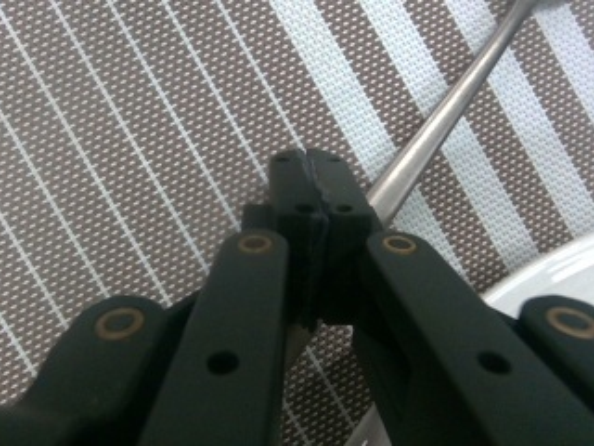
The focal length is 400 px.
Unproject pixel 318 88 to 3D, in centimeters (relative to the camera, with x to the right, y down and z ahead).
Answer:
(0.6, -3.7, 11.0)

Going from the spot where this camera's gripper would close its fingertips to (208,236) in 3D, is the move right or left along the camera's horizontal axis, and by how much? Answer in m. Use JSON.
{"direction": "left", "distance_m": 0.022}

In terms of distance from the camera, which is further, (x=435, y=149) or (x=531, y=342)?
(x=435, y=149)

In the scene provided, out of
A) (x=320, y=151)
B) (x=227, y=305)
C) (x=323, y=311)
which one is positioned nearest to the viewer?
(x=227, y=305)

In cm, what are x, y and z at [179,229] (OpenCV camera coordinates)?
(-3.1, 0.2, 10.4)

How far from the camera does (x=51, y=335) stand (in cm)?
9.9

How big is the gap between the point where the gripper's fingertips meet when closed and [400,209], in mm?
28

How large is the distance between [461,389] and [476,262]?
0.07 meters

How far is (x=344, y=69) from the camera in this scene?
0.11 meters

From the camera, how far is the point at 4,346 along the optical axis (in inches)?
3.82

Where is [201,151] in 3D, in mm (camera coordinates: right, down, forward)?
(-25, -19, 105)

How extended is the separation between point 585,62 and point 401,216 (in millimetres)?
73

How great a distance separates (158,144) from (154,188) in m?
0.01

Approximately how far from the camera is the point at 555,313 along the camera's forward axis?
65mm

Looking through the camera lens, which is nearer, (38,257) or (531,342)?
(531,342)

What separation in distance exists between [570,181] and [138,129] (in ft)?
0.40

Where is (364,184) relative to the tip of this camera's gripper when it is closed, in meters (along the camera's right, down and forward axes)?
(0.019, -0.006, 0.003)

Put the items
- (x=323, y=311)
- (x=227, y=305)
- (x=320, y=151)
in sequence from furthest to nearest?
1. (x=320, y=151)
2. (x=323, y=311)
3. (x=227, y=305)

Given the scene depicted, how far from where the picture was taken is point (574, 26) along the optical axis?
0.12 metres

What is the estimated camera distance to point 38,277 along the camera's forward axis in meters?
0.10

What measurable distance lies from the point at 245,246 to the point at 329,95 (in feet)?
0.18

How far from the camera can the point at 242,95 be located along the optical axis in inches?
4.21

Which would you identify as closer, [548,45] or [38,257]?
[38,257]

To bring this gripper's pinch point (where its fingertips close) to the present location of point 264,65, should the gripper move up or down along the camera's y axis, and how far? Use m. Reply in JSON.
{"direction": "up", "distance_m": 0.038}

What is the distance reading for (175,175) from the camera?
0.10 meters

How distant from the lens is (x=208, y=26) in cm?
10.6

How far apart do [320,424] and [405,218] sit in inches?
2.37
